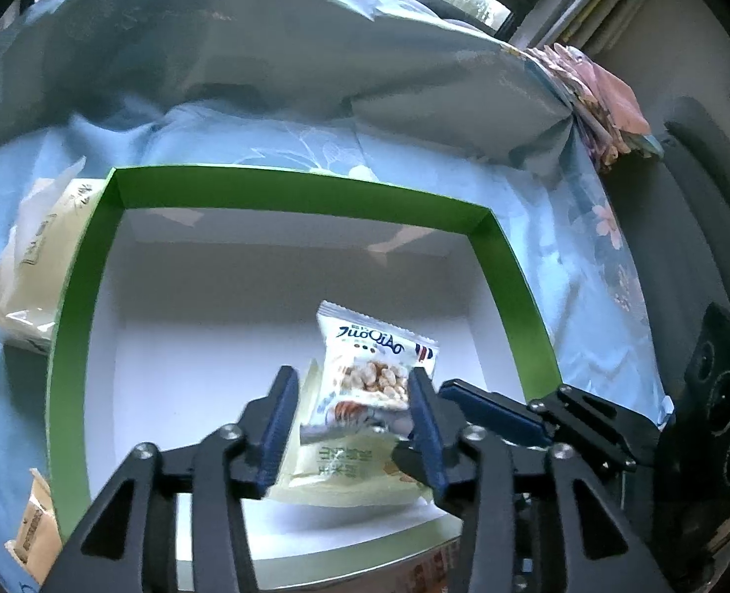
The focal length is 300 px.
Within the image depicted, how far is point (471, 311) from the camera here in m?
0.24

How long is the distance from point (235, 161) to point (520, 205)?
373 millimetres

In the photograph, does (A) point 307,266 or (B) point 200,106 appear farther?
(B) point 200,106

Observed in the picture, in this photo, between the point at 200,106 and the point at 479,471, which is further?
the point at 200,106

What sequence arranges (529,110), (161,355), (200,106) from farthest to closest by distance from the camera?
(529,110)
(200,106)
(161,355)

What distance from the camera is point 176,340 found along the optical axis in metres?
0.16

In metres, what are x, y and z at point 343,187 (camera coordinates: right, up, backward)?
(-0.013, 0.068, -0.181)

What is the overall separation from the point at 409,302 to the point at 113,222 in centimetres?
21.5

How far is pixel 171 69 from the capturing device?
229 mm

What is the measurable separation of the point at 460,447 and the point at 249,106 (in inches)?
14.70

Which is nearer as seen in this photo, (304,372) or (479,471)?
(479,471)

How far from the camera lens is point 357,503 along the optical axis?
0.13 m

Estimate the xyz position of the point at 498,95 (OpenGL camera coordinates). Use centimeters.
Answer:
(23.4, 34.8, -40.3)

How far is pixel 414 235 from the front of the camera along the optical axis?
23.7 cm

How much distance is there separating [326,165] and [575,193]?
0.54 metres

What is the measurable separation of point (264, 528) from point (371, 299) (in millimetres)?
170

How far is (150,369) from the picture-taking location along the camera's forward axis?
14.1cm

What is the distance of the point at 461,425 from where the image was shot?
8.4cm

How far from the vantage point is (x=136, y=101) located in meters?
0.21

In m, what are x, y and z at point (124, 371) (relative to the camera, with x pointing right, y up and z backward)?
(-0.141, -0.044, -0.133)

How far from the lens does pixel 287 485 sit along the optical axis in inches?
4.84

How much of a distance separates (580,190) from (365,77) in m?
0.49

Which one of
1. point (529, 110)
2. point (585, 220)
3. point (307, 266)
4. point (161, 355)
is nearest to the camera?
point (161, 355)
